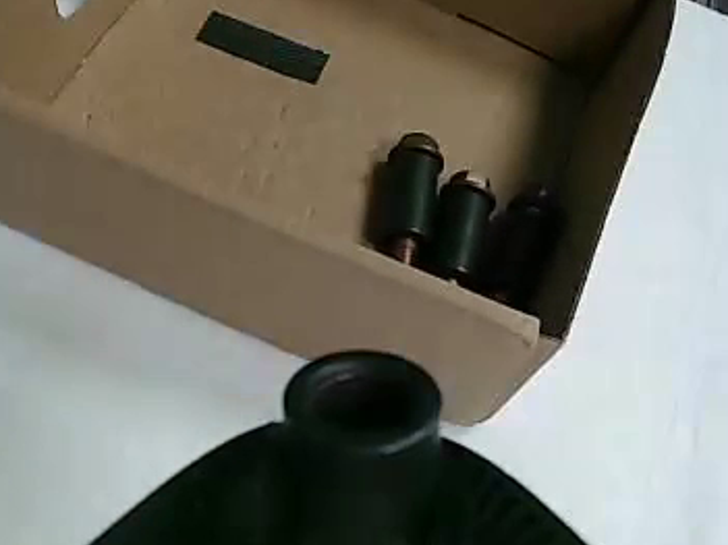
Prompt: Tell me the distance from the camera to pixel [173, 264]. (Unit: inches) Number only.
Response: 11.2

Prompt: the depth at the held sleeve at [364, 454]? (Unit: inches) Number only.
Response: 4.4

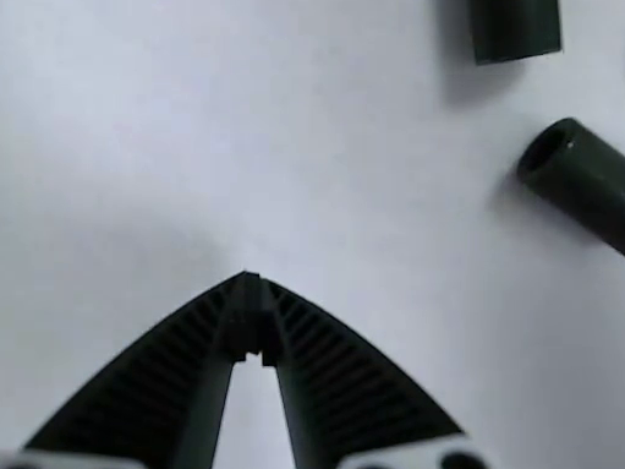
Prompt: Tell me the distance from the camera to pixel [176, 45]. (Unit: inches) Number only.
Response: 5.2

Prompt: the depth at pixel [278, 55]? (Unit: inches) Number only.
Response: 5.2

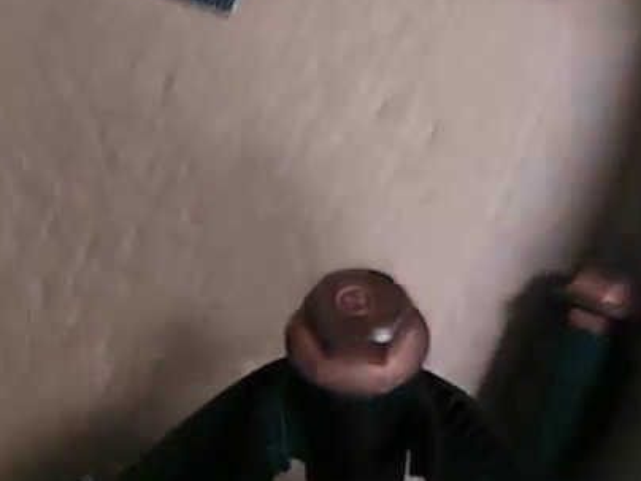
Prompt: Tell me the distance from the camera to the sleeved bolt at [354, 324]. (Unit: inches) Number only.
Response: 4.2

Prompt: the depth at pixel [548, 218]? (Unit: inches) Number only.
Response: 6.1

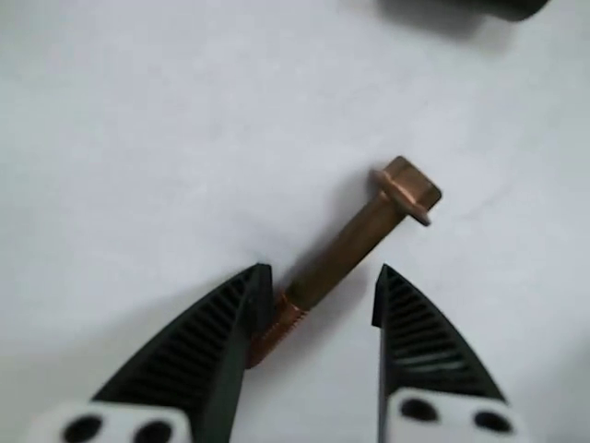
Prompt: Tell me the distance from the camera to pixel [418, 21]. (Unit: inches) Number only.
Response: 3.7

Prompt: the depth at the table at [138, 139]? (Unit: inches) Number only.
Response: 3.6

